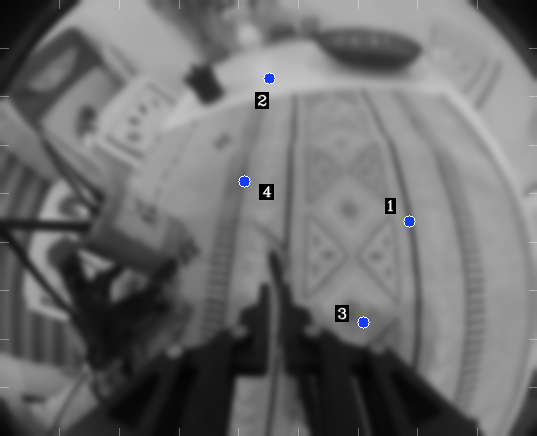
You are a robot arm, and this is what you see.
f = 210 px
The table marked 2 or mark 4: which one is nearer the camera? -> Mark 4
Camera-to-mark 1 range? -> 6.9 in
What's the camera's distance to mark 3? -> 6.2 in
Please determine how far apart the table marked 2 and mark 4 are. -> 13.7 in
